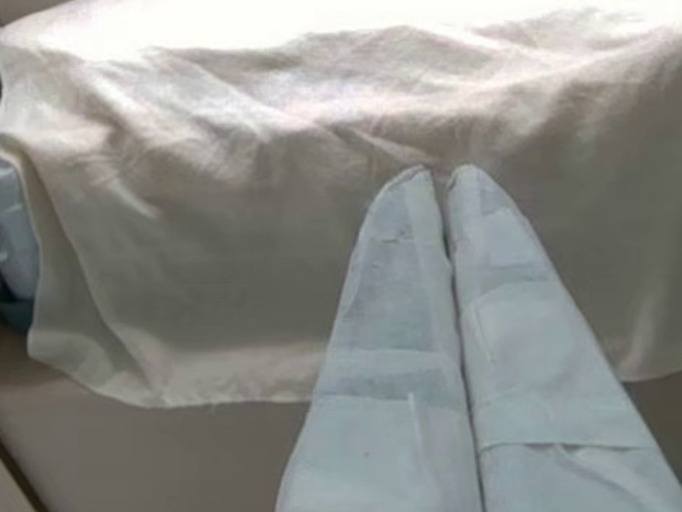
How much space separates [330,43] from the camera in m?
0.842

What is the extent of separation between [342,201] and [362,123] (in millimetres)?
69

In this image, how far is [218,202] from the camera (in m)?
0.835

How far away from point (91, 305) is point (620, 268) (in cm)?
47.6

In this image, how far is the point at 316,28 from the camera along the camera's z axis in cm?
84.8

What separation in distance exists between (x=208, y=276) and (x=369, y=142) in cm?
19.4

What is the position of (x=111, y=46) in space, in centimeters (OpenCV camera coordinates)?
(-21.0, -19.0, 86.7)

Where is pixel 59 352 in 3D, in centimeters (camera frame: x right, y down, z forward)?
(-26.3, 9.0, 88.7)

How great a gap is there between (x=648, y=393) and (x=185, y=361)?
421 millimetres

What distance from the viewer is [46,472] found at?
0.957m

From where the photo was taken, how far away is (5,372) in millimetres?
912

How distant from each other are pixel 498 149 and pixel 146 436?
0.428 m

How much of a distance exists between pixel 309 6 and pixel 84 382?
0.402 m

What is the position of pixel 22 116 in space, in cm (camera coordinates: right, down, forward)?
(-28.9, -12.6, 86.1)

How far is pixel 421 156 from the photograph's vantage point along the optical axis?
2.612 feet

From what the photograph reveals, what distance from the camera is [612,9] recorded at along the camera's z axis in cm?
80.6

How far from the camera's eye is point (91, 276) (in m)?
0.867

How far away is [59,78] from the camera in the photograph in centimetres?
87.1
